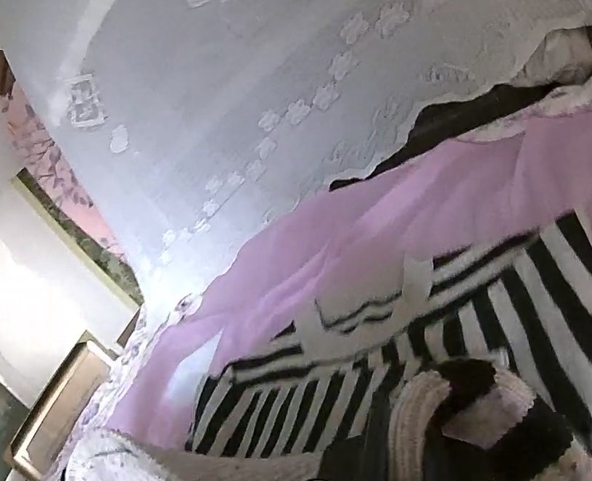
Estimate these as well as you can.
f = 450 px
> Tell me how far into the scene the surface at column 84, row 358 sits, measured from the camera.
About 62.0in.
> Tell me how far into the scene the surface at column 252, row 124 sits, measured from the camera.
About 29.5in.
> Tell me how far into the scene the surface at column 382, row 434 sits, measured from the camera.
About 3.8in.
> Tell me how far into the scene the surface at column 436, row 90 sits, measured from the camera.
About 22.3in.
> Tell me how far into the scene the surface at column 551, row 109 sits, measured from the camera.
About 15.3in.
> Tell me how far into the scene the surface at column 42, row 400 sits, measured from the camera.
About 57.1in.
